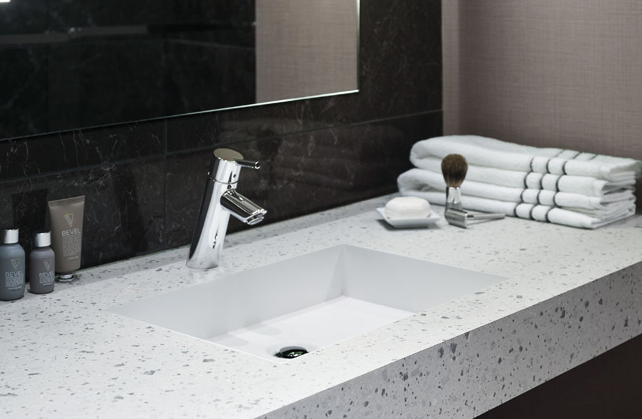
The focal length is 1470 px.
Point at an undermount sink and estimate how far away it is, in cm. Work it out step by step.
Pixel: (308, 301)
Edges: (110, 309), (504, 278)
Span in the image = √((504 − 110)² + (309 − 278)²) = 395 px
Physical span ≈ 64.9 cm
Distance from the camera = focal length × physical span / span in the image = 1470 × 64.9 / 395 = 241.5 cm
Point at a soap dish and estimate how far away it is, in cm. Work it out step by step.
Pixel: (409, 221)
Edges: (377, 211), (440, 218)
Span in the image = √((440 − 377)² + (218 − 211)²) = 63 px
Physical span ≈ 11.3 cm
Distance from the camera = focal length × physical span / span in the image = 1470 × 11.3 / 63 = 263.7 cm
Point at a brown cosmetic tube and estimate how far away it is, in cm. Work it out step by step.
Pixel: (67, 234)
Edges: (66, 281), (68, 197)
Span in the image = √((68 − 66)² + (281 − 197)²) = 84 px
Physical span ≈ 13.0 cm
Distance from the camera = focal length × physical span / span in the image = 1470 × 13.0 / 84 = 227.5 cm
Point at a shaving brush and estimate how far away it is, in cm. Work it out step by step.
Pixel: (453, 179)
Edges: (453, 207), (454, 154)
Span in the image = √((454 − 453)² + (207 − 154)²) = 53 px
Physical span ≈ 9.4 cm
Distance from the camera = focal length × physical span / span in the image = 1470 × 9.4 / 53 = 260.7 cm
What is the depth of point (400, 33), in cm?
284.3
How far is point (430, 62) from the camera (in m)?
2.924
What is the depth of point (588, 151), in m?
2.751
